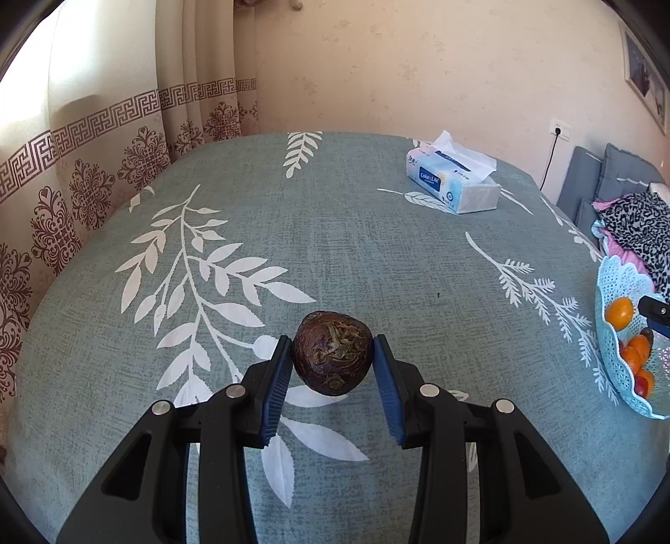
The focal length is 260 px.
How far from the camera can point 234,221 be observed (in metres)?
0.266

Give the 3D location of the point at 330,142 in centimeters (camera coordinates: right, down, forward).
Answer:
(-0.3, -23.8, 41.5)

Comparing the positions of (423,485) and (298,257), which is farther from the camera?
(298,257)

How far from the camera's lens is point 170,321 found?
0.572 feet

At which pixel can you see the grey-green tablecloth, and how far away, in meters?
(335, 251), 0.239 meters

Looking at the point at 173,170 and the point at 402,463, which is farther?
the point at 173,170

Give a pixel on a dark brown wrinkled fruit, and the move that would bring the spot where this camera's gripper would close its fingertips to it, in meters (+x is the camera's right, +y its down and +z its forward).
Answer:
(332, 352), offset (0.000, -0.003, -0.026)

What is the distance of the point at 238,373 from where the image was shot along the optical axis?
0.151m

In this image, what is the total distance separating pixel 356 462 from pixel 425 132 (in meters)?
1.175

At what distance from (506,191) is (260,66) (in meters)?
1.003

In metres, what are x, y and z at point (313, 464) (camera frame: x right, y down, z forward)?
(-0.010, 0.104, 0.115)

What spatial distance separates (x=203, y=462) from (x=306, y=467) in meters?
0.091

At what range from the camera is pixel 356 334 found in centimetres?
11.1

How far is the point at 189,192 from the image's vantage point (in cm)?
32.0

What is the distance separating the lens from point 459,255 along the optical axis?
0.794 feet

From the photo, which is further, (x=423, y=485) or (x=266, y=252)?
(x=266, y=252)

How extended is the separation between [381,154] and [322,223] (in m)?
0.224

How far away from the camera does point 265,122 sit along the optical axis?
933 mm

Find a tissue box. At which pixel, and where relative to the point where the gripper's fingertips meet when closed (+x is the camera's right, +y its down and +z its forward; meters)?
[454, 184], offset (0.152, -0.148, 0.149)

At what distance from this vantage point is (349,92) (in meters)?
0.850
